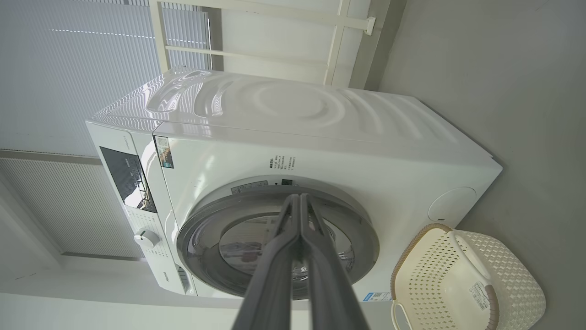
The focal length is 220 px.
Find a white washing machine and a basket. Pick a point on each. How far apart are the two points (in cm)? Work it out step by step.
White washing machine: pixel (218, 141), depth ≈ 37.7 cm
Basket: pixel (452, 294), depth ≈ 55.9 cm
Offset in the image plane ≈ 63.9 cm
Depth offset = 55.9 − 37.7 = 18.2 cm
Distance = √(offset in the image plane² + depth offset²) = √(63.9² + 18.2²) = 66.4 cm
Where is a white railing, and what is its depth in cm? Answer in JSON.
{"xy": [340, 21], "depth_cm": 102.1}
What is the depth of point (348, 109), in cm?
56.7
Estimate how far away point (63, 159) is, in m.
1.559
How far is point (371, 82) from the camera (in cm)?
107.1
